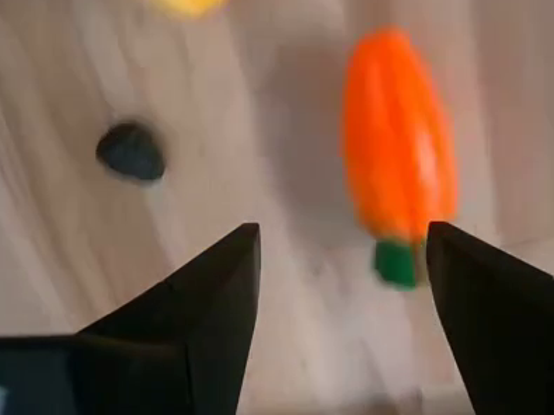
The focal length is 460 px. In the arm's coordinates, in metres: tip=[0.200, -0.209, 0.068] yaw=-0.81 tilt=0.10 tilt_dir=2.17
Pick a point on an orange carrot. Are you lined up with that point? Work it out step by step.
Orange carrot: pixel (400, 152)
Where the gripper would land: (352, 168)
Gap right in the image ≈ 0.015 m
Gap up in the image ≈ 0.009 m
Image right, in the arm's axes = (cos(yaw), sin(yaw)) = (cos(-0.81), sin(-0.81)) = (0.689, -0.724)
Image up, in the arm's axes = (-sin(yaw), cos(yaw)) = (0.724, 0.689)
Move = gap right · image right + gap up · image up = 0.015 · (0.689, -0.724) + 0.009 · (0.724, 0.689) = (0.017, -0.005) m
Target = tip + move = (0.200, -0.209) + (0.017, -0.005) = (0.217, -0.214) m
Length of the move = √(0.017² + (-0.005)²) = 0.018 m
Lined up (within 0.02 m)? 0.018 < 0.02, so yes
